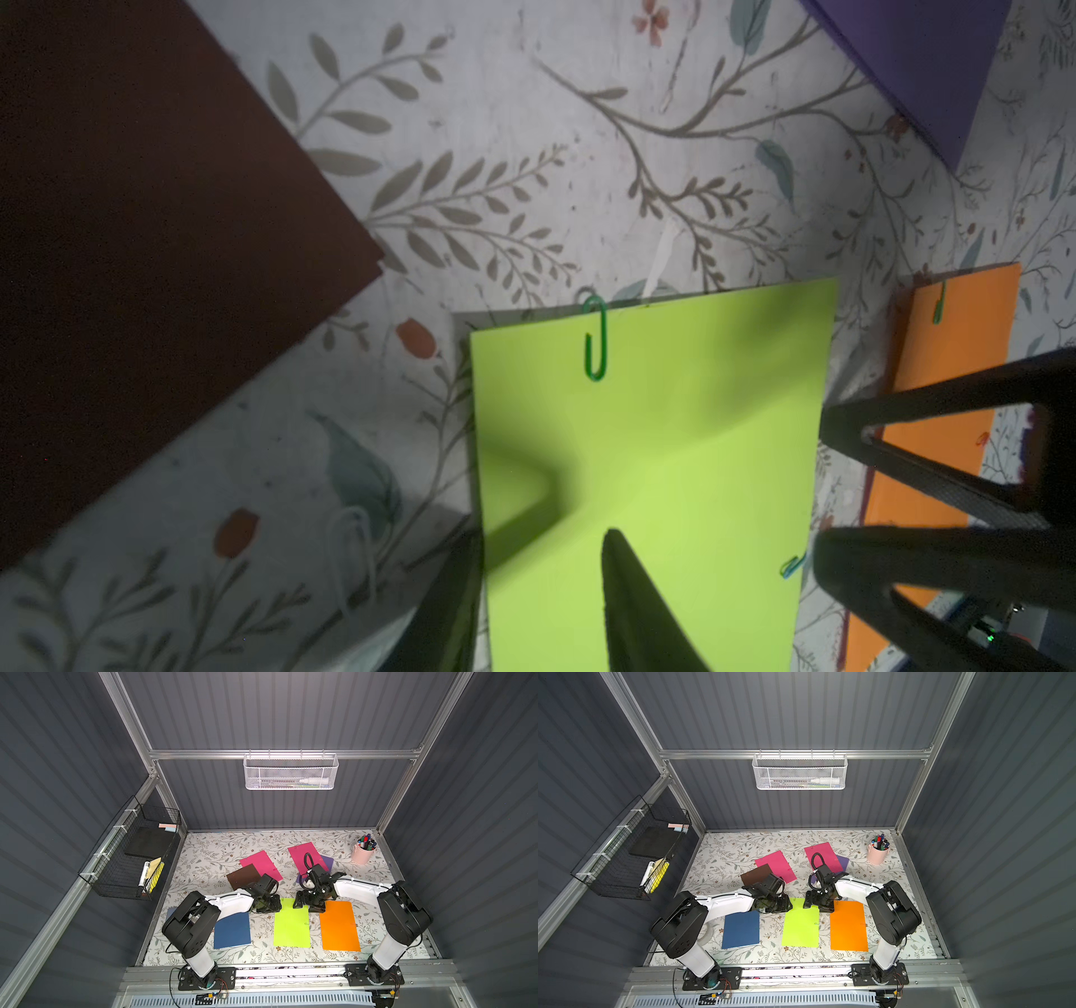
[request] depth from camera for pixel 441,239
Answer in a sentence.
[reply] Relative to the camera, pixel 441,239 sits at a depth of 8.1 cm.
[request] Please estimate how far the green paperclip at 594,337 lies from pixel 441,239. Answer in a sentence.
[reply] In the real scene, the green paperclip at 594,337 and pixel 441,239 are separated by 4.6 cm, point to point.
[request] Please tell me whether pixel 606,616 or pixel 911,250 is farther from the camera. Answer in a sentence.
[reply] From the camera's viewpoint, the farther of pixel 606,616 and pixel 911,250 is pixel 911,250.
